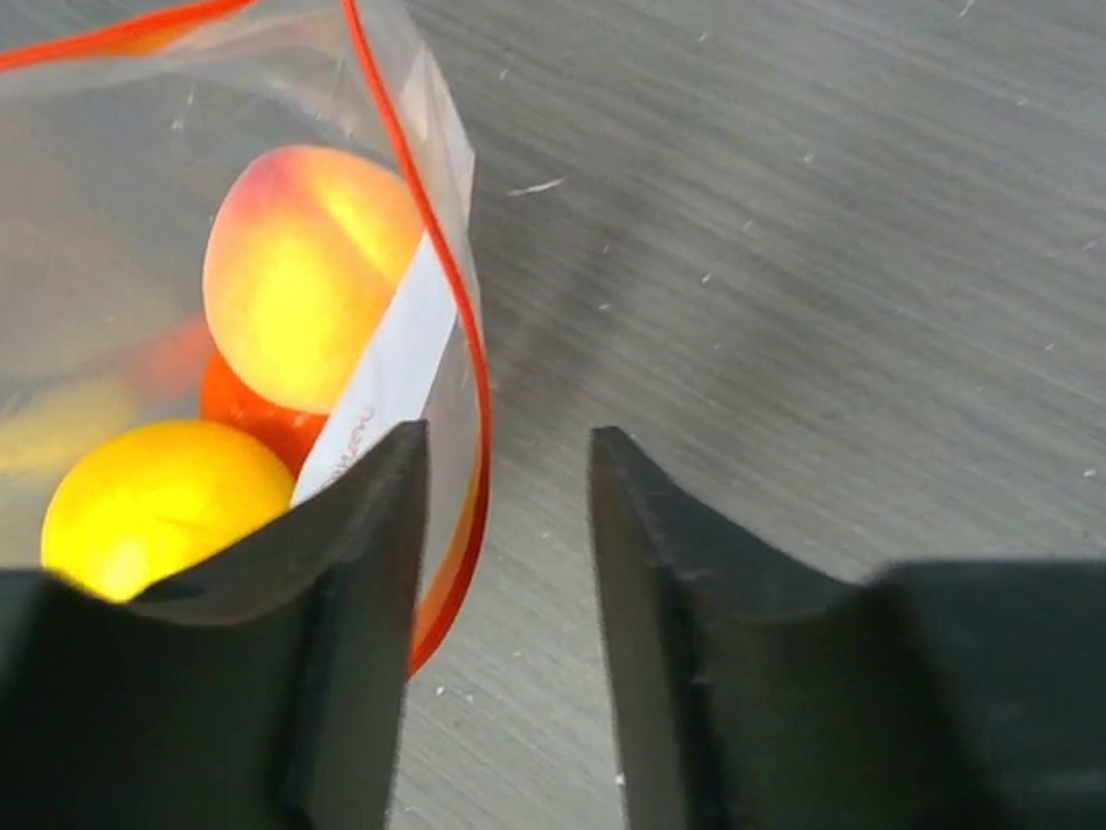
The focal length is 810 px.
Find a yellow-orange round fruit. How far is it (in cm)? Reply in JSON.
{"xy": [165, 495], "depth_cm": 24.2}
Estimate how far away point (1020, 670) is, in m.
0.03
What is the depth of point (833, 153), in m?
0.32
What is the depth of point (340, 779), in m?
0.08
